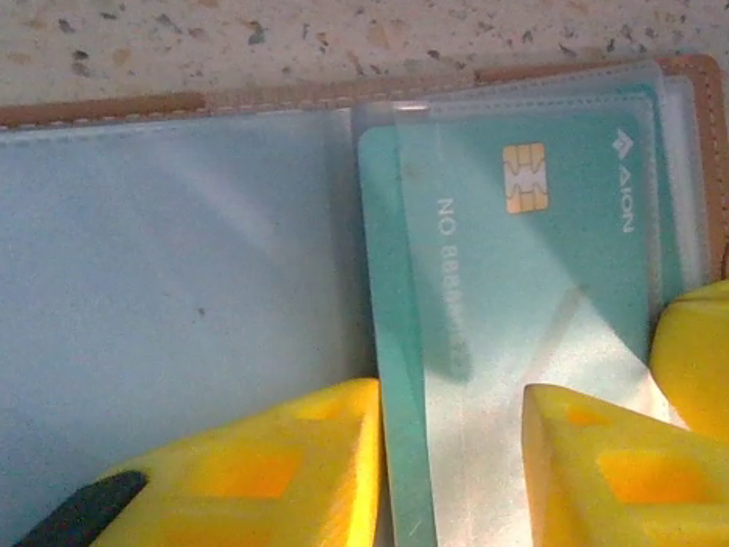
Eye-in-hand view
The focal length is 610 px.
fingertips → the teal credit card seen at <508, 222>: 3.1 cm
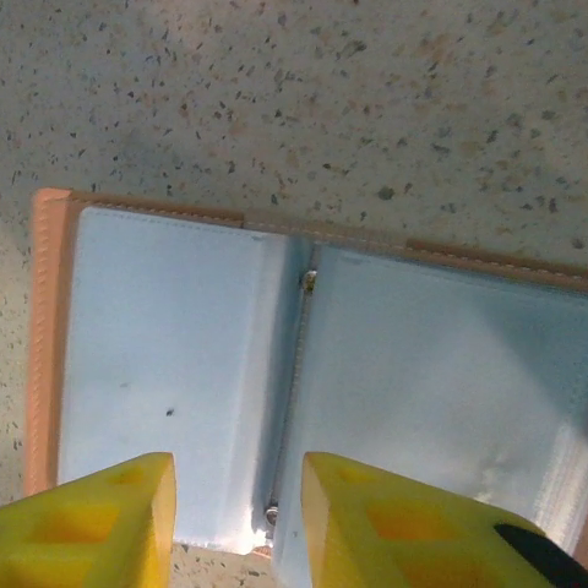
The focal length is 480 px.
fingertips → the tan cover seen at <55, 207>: 13.4 cm
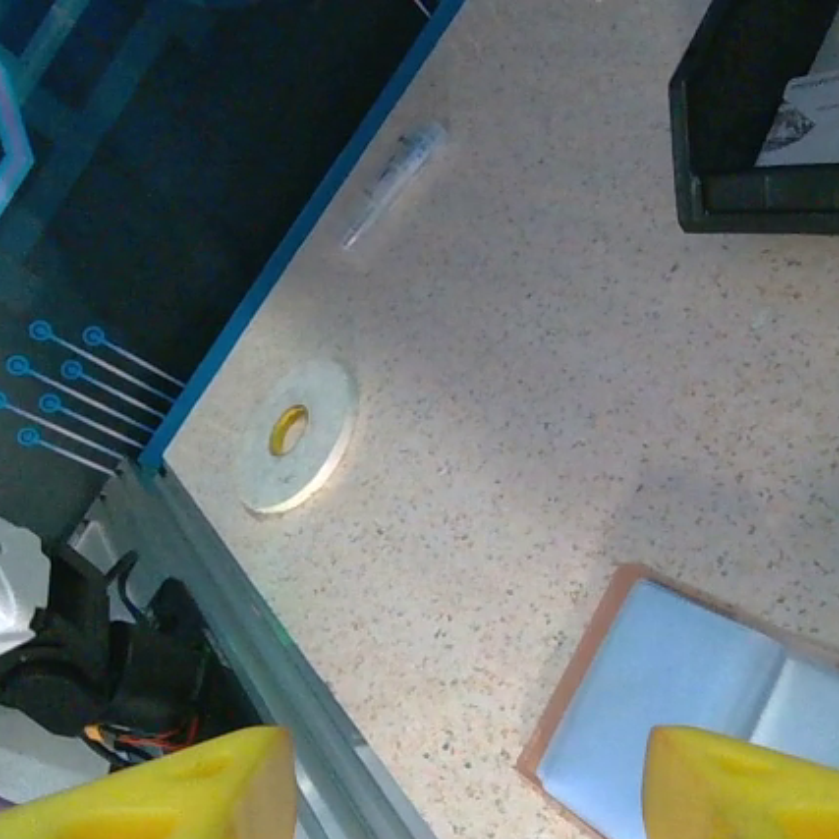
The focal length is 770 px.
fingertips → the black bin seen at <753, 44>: 38.5 cm
